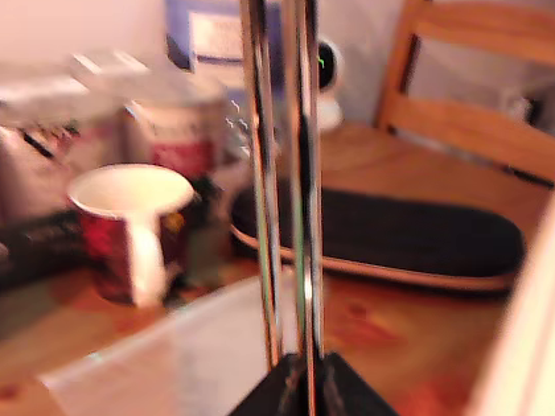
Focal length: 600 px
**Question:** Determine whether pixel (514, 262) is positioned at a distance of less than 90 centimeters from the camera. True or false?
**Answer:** true

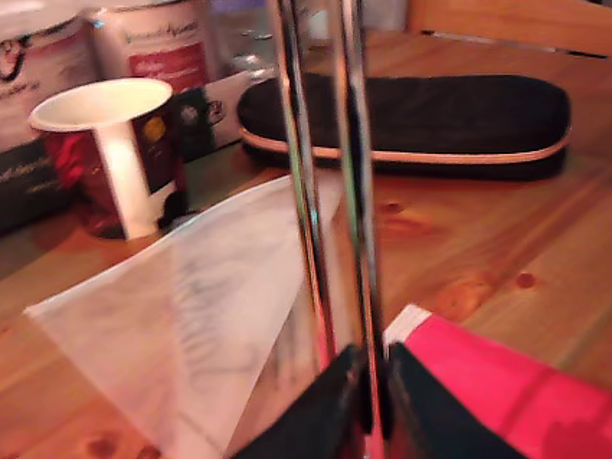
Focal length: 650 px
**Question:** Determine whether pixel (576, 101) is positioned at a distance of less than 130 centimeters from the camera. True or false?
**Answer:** true

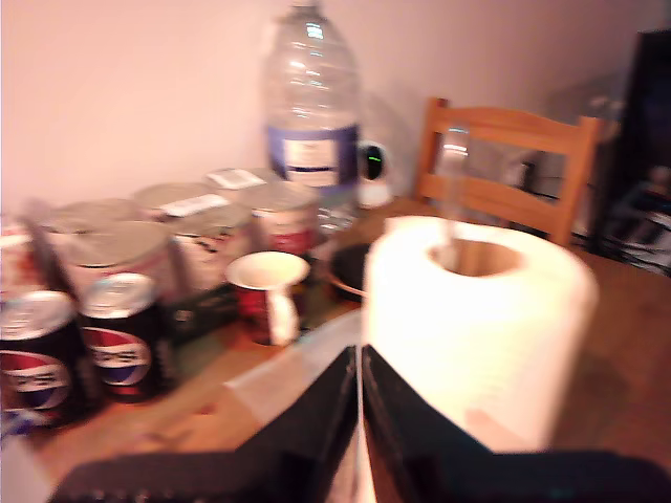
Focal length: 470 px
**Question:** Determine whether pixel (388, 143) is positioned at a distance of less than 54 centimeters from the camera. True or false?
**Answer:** false

